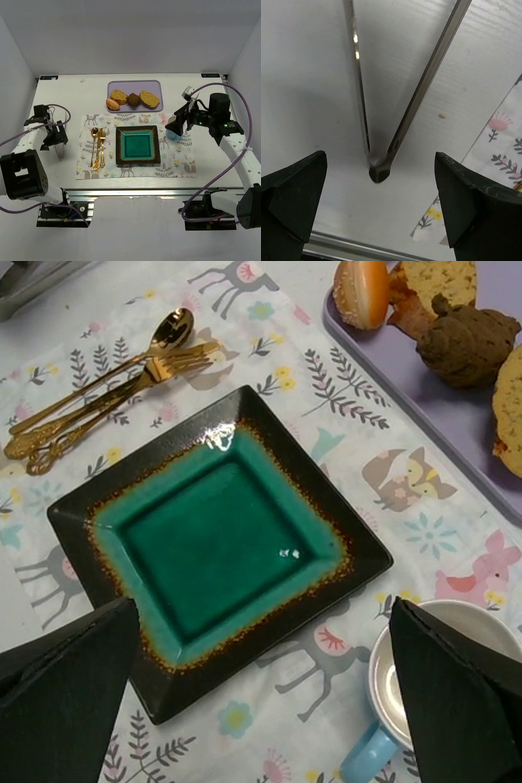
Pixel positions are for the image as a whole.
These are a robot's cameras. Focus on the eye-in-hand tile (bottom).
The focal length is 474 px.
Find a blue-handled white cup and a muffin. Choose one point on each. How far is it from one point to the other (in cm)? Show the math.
Blue-handled white cup: at (384, 685), depth ≈ 24.9 cm
Muffin: at (465, 343), depth ≈ 35.3 cm
Gap across the image ≈ 24.4 cm
Depth gap = 35.3 − 24.9 = 10.4 cm
Straight-line distance = √(gap across the image² + depth gap²) = √(24.4² + 10.4²) = 26.5 cm
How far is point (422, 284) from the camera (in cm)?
42.2
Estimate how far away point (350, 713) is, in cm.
33.5
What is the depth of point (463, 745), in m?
0.090
